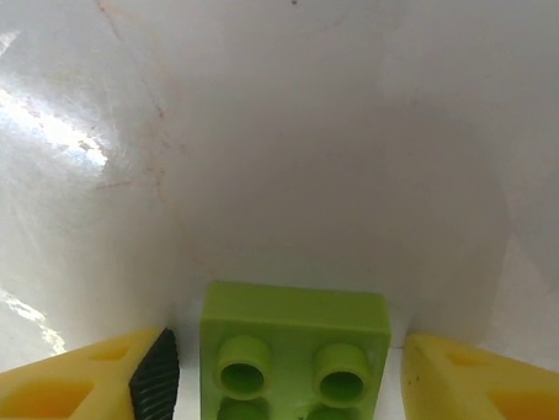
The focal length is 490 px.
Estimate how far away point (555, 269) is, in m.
0.08
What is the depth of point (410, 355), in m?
0.09
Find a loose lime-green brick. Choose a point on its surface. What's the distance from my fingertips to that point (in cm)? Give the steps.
Where the fingertips would meet: pixel (289, 352), depth ≈ 9.4 cm
Loose lime-green brick: pixel (293, 378), depth ≈ 8.3 cm
Forward = object depth - fingertip depth = 8.3 - 9.4 = -1.1 cm
Right of the fingertips ≈ 0.1 cm
Down from the fingertips ≈ 0.1 cm
Total distance = √(forward² + right² + down²) = √((-1.1)² + 0.1² + 0.1²) = 1.1 cm
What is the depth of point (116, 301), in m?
0.09
